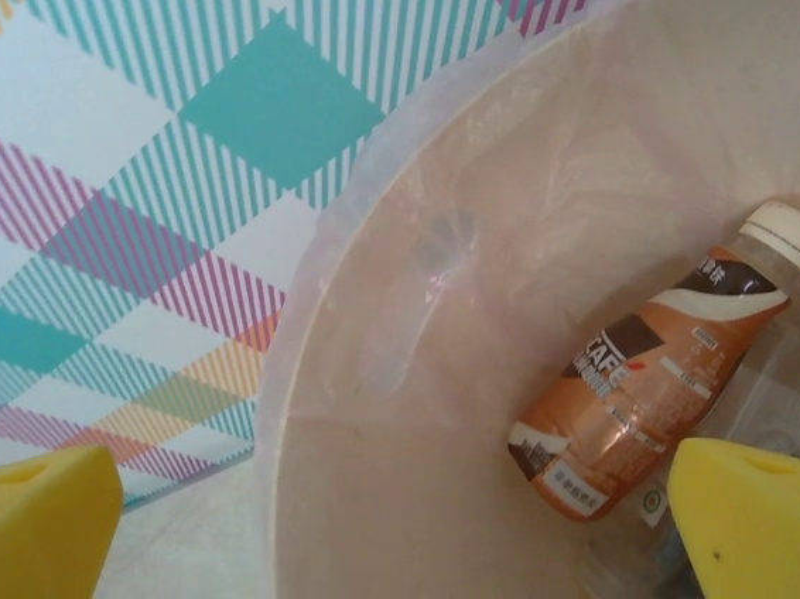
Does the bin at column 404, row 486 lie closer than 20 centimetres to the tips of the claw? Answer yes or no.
Yes.
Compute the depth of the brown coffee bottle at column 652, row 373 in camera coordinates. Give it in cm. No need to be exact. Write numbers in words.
Twenty-four centimetres.
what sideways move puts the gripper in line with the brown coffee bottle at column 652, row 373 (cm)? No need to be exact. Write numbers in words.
Eleven centimetres to the right.
